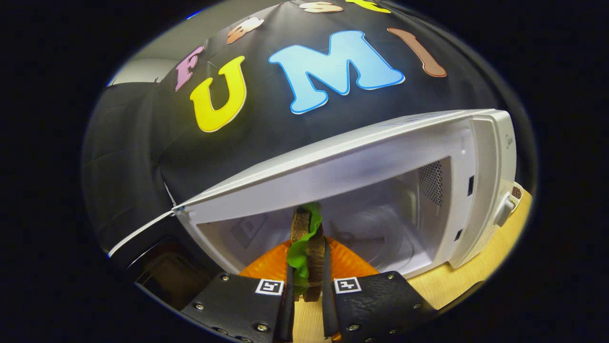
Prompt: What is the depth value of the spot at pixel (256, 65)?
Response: about 36.9 centimetres

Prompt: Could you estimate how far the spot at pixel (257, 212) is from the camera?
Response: about 10.8 centimetres

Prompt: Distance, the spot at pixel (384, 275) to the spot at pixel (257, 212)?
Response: about 9.8 centimetres

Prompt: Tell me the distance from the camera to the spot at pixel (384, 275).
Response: about 6.3 centimetres

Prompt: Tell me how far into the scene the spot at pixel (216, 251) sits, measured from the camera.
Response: about 13.8 centimetres

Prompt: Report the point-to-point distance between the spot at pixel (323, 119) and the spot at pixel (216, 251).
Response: about 40.5 centimetres

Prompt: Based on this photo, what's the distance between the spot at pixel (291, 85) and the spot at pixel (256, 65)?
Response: about 18.3 centimetres

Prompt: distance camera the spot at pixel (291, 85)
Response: about 37.4 centimetres

